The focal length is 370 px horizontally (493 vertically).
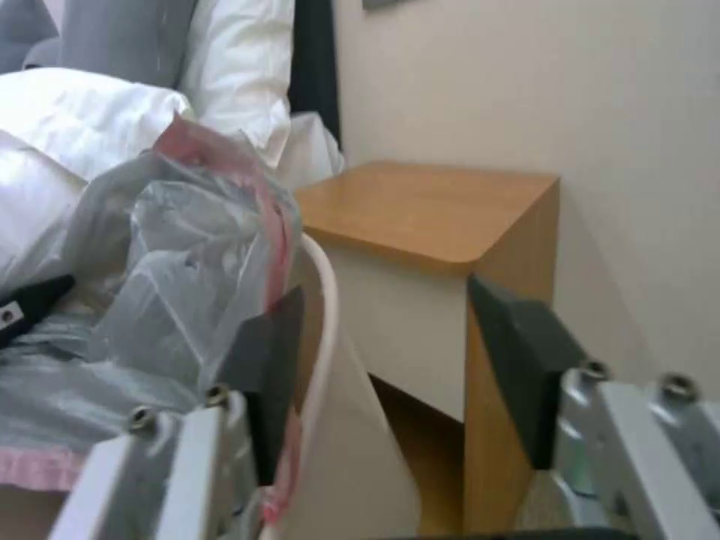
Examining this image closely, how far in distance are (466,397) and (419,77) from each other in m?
0.488

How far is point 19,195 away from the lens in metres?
0.430

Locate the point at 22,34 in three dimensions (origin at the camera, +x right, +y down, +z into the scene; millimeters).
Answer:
(-998, -523, 1070)

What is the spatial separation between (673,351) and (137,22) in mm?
965

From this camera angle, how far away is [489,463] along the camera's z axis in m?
0.504

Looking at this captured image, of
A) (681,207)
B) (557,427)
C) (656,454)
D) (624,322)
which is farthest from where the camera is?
(624,322)

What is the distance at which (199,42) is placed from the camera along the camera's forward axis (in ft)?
2.334

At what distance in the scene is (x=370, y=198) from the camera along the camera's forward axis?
23.04 inches

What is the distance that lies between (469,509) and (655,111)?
487 mm

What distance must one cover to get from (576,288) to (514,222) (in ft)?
0.866

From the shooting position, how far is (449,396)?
1.461 feet

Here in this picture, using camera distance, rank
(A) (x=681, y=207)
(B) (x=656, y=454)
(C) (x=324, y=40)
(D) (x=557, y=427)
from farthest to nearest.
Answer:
(C) (x=324, y=40), (A) (x=681, y=207), (D) (x=557, y=427), (B) (x=656, y=454)

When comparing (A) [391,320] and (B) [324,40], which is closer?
(A) [391,320]

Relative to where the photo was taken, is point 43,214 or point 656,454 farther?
point 43,214

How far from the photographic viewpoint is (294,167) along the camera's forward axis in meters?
0.759

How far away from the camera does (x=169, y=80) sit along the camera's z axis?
0.688m

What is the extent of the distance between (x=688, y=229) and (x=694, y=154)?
0.079 m

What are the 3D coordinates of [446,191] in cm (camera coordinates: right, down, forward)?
(13.5, -9.4, 57.4)

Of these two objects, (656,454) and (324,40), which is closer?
(656,454)

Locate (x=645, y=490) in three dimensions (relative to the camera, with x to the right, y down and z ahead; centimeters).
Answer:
(4.5, 2.6, 5.7)

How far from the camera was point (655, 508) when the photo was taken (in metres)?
0.055

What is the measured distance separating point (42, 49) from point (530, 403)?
1204 mm

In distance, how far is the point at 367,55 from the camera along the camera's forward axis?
2.557 ft
